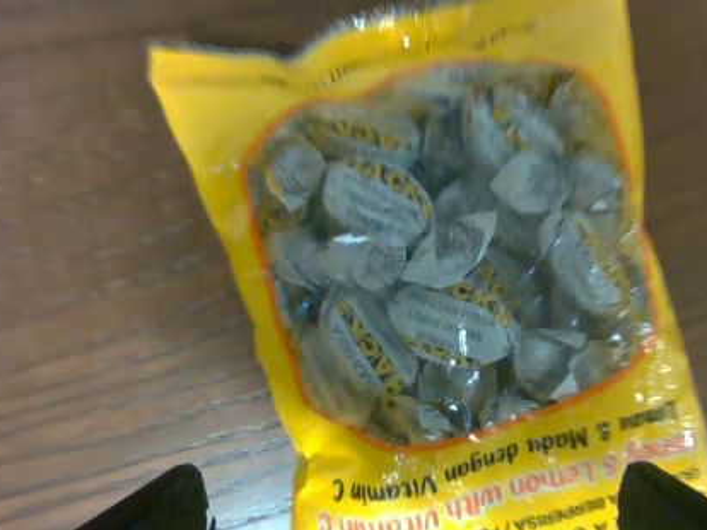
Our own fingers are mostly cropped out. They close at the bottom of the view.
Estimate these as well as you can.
Question: How far from the camera would you say the yellow bag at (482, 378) is? Answer in a sentence.
Answer: The distance between the lens and the yellow bag is 117 millimetres.

Question: Do we move right or left to line up with the yellow bag? Answer in a sentence.
Answer: The side of the gripper that the yellow bag is on is the right.

